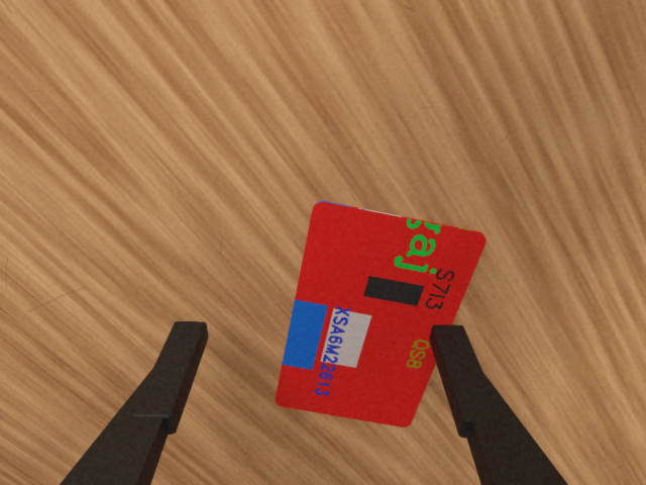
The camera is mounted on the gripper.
Any idea how far the card at pixel <371, 311> is from the spot at pixel <407, 175> (millimetres)?

48 millimeters

How far into the scene is the card at pixel <371, 311>, counting from the camera (millimetres)?

139 millimeters

If you measured straight from the spot at pixel <174, 171> to the spot at pixel <12, 54> with a ruler, what would you get (millimetres)?

49 millimeters

I'd like the distance from the camera to the spot at pixel <596, 340>. Give it in millimetres.

142 millimeters

